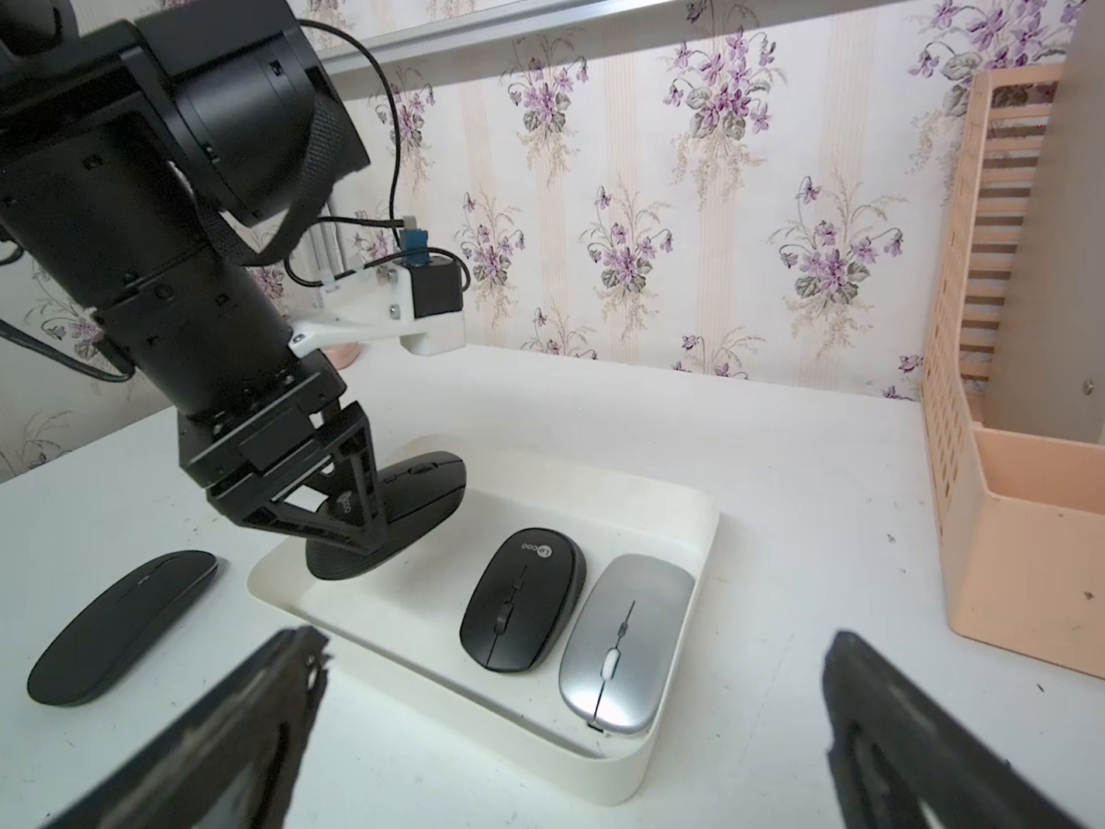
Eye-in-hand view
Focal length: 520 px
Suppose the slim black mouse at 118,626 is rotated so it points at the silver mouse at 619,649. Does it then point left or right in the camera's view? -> right
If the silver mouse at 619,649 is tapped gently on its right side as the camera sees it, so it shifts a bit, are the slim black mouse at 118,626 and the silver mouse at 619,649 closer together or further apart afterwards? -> closer together
